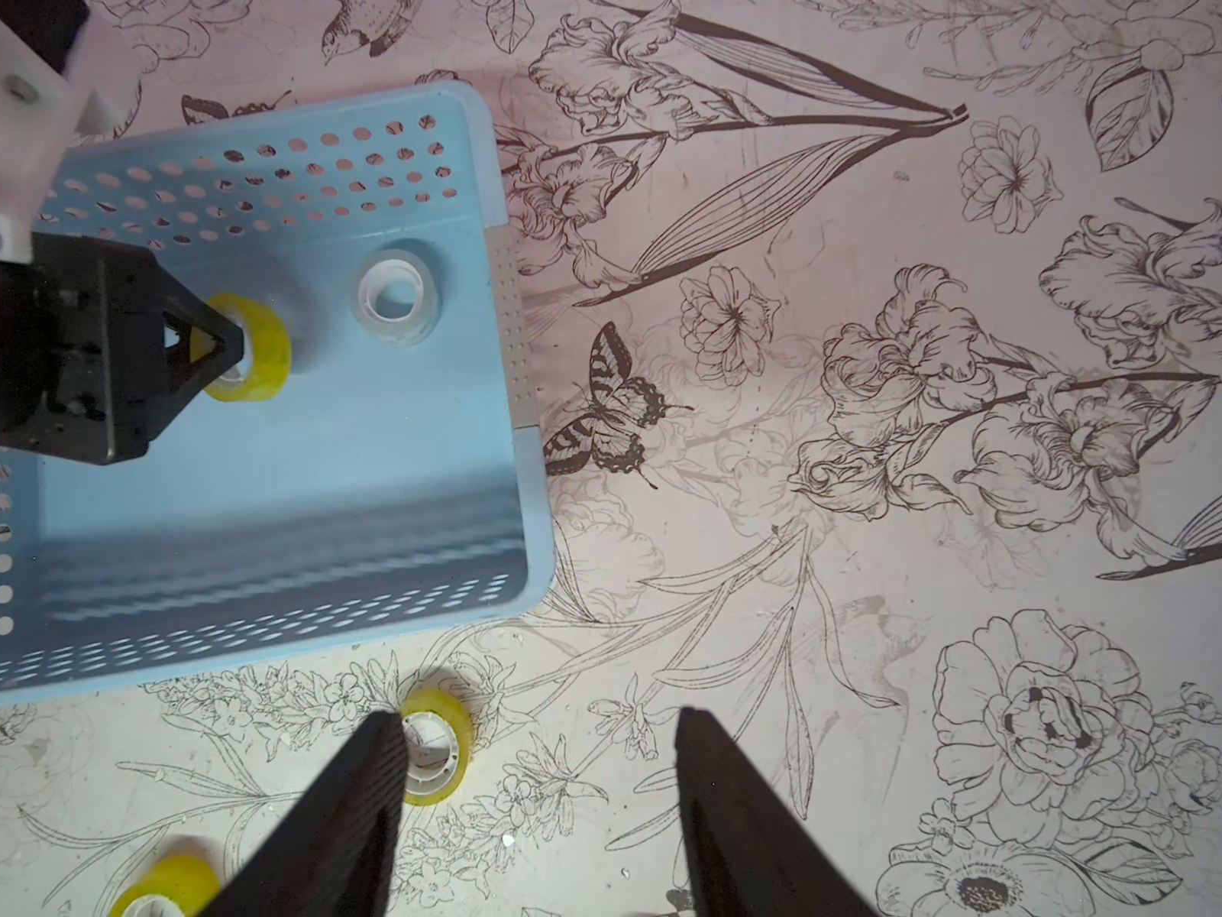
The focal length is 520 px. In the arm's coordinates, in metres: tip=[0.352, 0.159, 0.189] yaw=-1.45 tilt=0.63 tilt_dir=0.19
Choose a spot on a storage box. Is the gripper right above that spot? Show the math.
Storage box: pixel (263, 508)
Where the gripper would land: (558, 613)
Gap right in the picture ≈ -0.163 m
Gap up in the picture ≈ 0.049 m
Picture right, in the arm's axes = (cos(yaw), sin(yaw)) = (cos(-1.45), sin(-1.45)) = (0.121, -0.993)
Picture up, in the arm's axes = (-sin(yaw), cos(yaw)) = (0.993, 0.121)
Move = gap right · picture right + gap up · picture up = -0.163 · (0.121, -0.993) + 0.049 · (0.993, 0.121) = (0.029, 0.168) m
Target = tip + move = (0.352, 0.159) + (0.029, 0.168) = (0.381, 0.327) m
Distance to move = √(0.029² + 0.168²) = 0.170 m
Lined up (within 0.02 m)? 0.170 ≥ 0.02, so no
